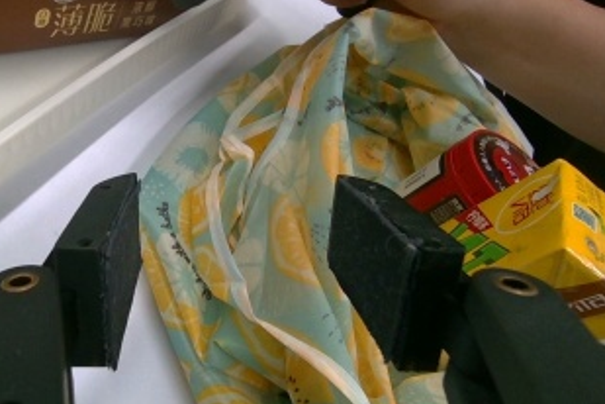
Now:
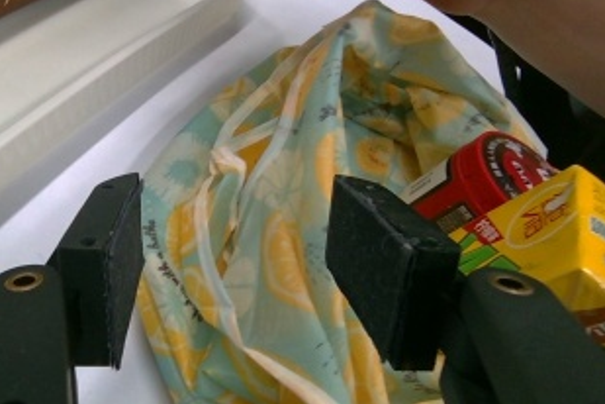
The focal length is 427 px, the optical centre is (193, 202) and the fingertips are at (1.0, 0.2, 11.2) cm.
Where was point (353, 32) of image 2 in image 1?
[356, 30]
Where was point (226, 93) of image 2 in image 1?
[232, 86]
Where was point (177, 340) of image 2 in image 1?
[188, 314]
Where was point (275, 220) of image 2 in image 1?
[282, 204]
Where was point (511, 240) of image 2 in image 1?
[500, 227]
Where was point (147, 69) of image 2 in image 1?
[158, 61]
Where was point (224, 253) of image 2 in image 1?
[230, 237]
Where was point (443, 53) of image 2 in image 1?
[436, 52]
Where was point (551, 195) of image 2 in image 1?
[537, 186]
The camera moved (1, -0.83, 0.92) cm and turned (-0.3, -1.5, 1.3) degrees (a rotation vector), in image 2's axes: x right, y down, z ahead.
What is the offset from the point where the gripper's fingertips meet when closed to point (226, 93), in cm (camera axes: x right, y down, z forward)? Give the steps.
In image 1: (232, 86)
Lens distortion: small
With the camera's turn undone = (232, 86) rotated by (0.3, 1.5, -1.3) degrees = (241, 82)
Shift in x = 241 - 226 = 15 px
Pixels from centre = 241 - 193 = 48 px
Depth = (focal length * move right - pixels from centre * move ahead) / shift = (427 * 1 - 48 * 0.92) / 15 = (427 - 44.16) / 15 = 382.84 / 15 = 25.5 cm
Right of the camera = (x - centre x) * depth / focal length = (226 - 193) * 25.5 / 427 = 2.0 cm
Down from the camera = (y - centre y) * depth / focal length = (93 - 202) * 25.5 / 427 = -6.5 cm
From the fingertips = (right, down, depth) - fingertips = (2.0, -6.5, 25.5) - (1.0, 0.2, 11.2) = (1.0, -6.7, 14.3) cm
If I closed now, would that point be between the fingertips? no
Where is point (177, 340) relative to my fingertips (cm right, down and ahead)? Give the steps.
In image 1: (188, 314)
Lens distortion: small
With the camera's turn undone = (188, 314) rotated by (0.3, 1.5, -1.3) degrees = (202, 312)
Shift in y = 312 - 340 = -28 px
Pixels from centre = 312 - 202 = 110 px
Depth = (focal length * move down - pixels from centre * move ahead) / shift = (427 * (-0.83) - 110 * 0.92) / (-28) = (-354.41 - 101.2) / (-28) = -455.61 / (-28) = 16.3 cm
Right of the camera = (x - centre x) * depth / focal length = (177 - 193) * 16.3 / 427 = -0.6 cm
Down from the camera = (y - centre y) * depth / focal length = (340 - 202) * 16.3 / 427 = 5.3 cm
From the fingertips = (right, down, depth) - fingertips = (-0.6, 5.3, 16.3) - (1.0, 0.2, 11.2) = (-1.6, 5.1, 5.1) cm
If I closed now, would that point be between the fingertips? no
